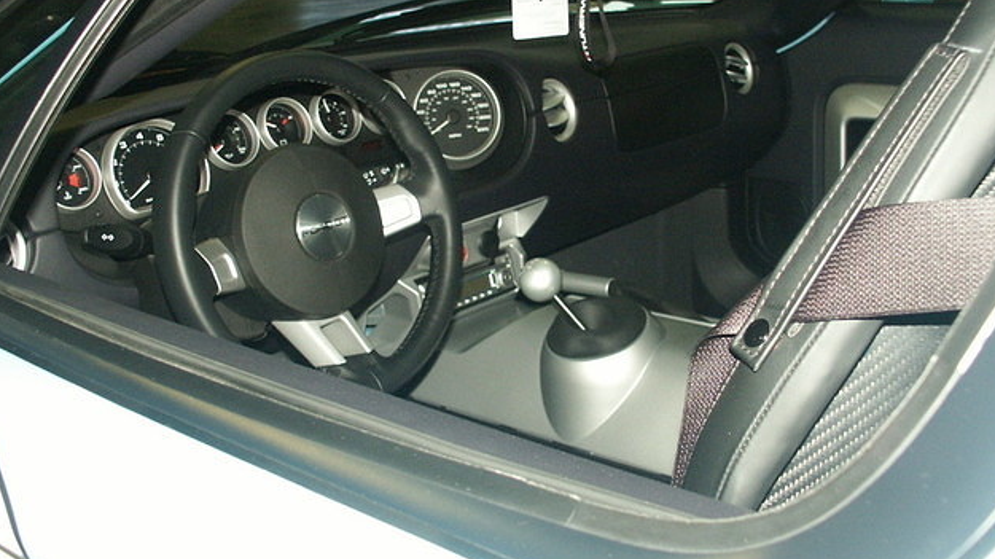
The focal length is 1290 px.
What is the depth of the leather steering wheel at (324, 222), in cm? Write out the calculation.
Opposite edges: (309, 50), (312, 365)
Physical size ≈ 32.0 cm
Size in pixels = sqrt((312 - 309)^2 + (365 - 50)^2) = 315 px
Depth = focal length * physical size / size in pixels = 1290 * 32.0 / 315 = 131.0 cm
